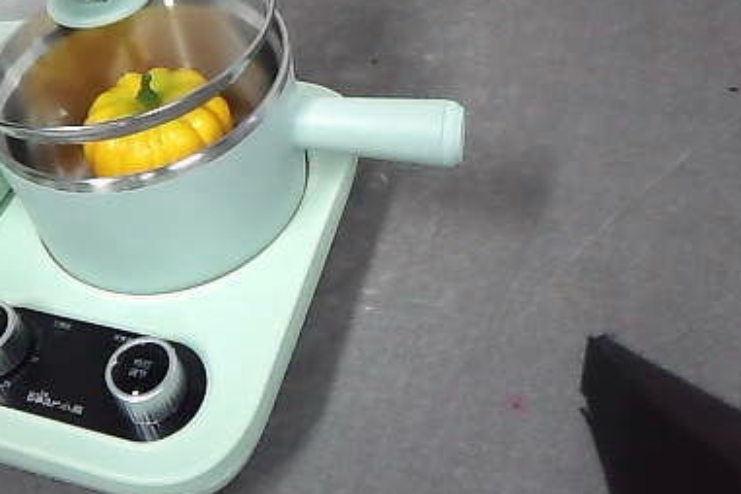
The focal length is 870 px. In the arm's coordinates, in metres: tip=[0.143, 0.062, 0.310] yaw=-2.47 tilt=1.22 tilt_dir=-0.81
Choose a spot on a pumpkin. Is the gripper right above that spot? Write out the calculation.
Pumpkin: pixel (158, 135)
Spot straight below the gripper: below the picture
Offset right in the picture: about -0.078 m
Offset up in the picture: about 0.226 m
Picture right, in the arm's axes = (cos(yaw), sin(yaw)) = (cos(-2.47), sin(-2.47)) = (-0.783, -0.622)
Picture up, in the arm's axes = (-sin(yaw), cos(yaw)) = (0.622, -0.783)
Move = offset right * picture right + offset up * picture up = -0.078 * (-0.783, -0.622) + 0.226 * (0.622, -0.783) = (0.202, -0.128) m
Goal = tip + move = (0.143, 0.062) + (0.202, -0.128) = (0.345, -0.066) m
Length of the move = sqrt(0.202^2 + (-0.128)^2) = 0.239 m
Lined up (within 0.02 m)? 0.239 >= 0.02, so no
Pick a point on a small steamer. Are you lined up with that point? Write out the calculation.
Small steamer: pixel (164, 211)
Spot straight below the gripper: below the picture
Offset right in the picture: about -0.084 m
Offset up in the picture: about 0.207 m
Picture right, in the arm's axes = (cos(yaw), sin(yaw)) = (cos(-2.47), sin(-2.47)) = (-0.783, -0.622)
Picture up, in the arm's axes = (-sin(yaw), cos(yaw)) = (0.622, -0.783)
Move = offset right * picture right + offset up * picture up = -0.084 * (-0.783, -0.622) + 0.207 * (0.622, -0.783) = (0.195, -0.110) m
Goal = tip + move = (0.143, 0.062) + (0.195, -0.110) = (0.338, -0.048) m
Length of the move = sqrt(0.195^2 + (-0.110)^2) = 0.224 m
Lined up (within 0.02 m)? 0.224 >= 0.02, so no
